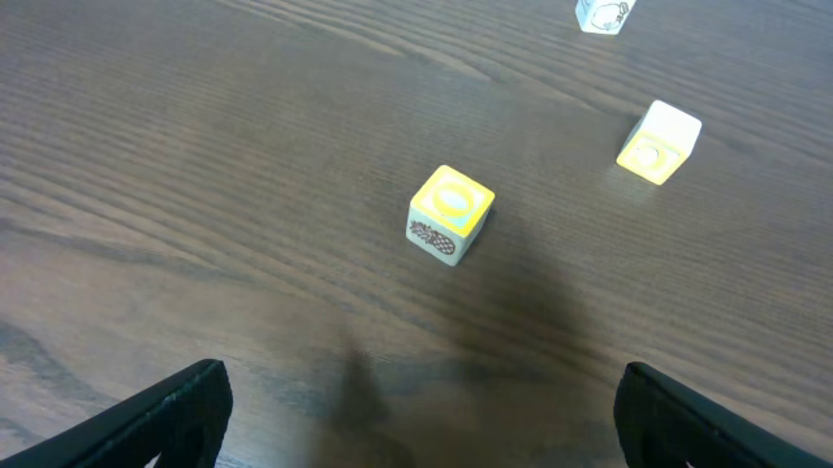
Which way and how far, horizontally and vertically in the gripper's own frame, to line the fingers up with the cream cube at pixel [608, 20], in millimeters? right: 141 mm / up: 78 mm
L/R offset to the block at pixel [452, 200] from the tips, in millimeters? right: 15 mm
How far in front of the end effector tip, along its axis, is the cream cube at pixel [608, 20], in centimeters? ~28.2 cm
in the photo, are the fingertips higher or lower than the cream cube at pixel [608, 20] lower
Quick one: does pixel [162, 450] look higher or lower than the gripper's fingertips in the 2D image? lower
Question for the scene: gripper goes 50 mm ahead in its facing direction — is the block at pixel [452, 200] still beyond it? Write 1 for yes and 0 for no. 1
